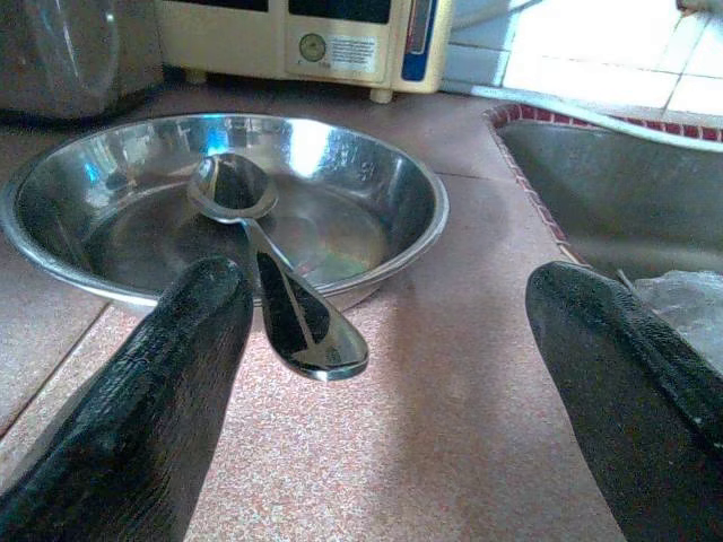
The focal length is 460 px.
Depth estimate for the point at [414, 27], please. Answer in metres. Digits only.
0.331

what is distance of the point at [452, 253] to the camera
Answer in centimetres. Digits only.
21.4

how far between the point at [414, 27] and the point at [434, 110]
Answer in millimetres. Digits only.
80

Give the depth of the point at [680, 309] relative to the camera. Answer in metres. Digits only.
0.148

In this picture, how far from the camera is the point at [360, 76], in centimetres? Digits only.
34.8

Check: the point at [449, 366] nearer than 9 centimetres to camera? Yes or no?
no

